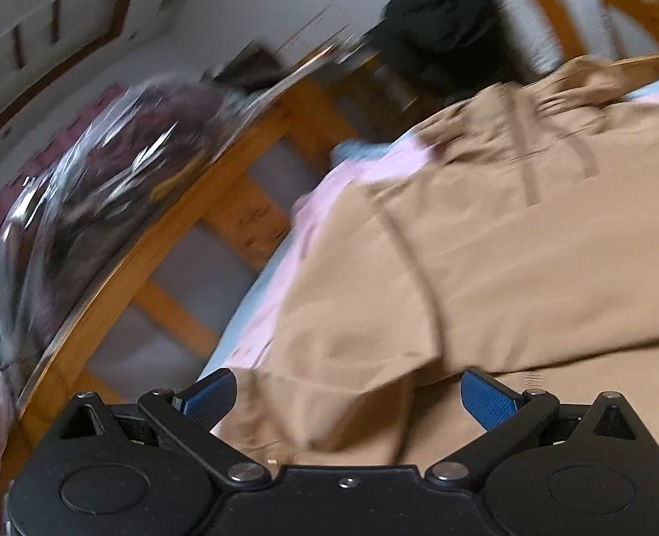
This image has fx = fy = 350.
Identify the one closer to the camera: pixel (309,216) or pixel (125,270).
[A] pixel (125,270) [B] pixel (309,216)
A
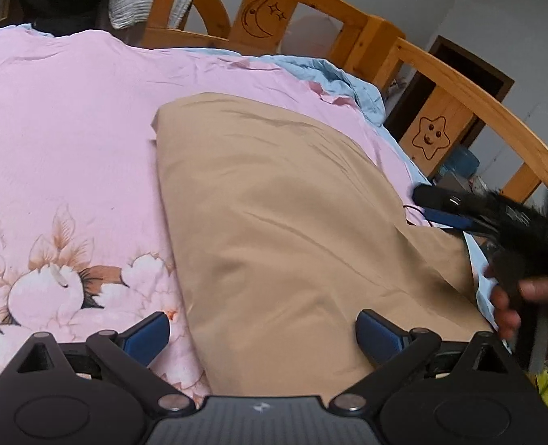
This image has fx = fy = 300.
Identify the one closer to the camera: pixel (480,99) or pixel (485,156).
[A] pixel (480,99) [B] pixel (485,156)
A
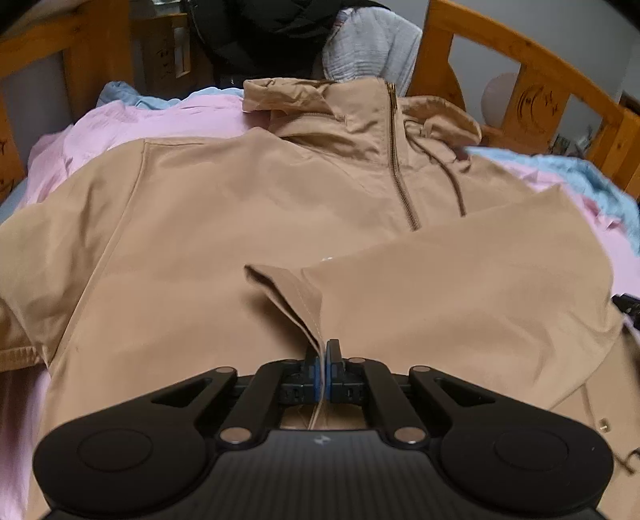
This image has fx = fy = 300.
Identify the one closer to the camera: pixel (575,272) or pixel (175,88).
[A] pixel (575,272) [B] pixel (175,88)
A
